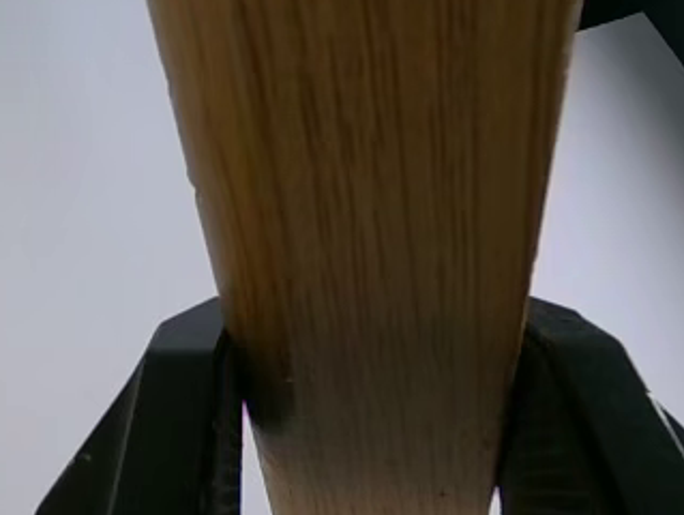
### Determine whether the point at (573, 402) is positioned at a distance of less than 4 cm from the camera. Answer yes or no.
No.

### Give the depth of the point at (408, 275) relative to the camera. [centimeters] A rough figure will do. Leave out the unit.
7

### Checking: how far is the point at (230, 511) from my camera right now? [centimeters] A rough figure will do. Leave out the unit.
7

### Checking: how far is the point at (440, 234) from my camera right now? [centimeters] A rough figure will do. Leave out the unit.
7

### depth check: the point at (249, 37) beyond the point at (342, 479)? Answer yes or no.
No.

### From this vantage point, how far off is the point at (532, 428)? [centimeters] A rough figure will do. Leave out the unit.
8

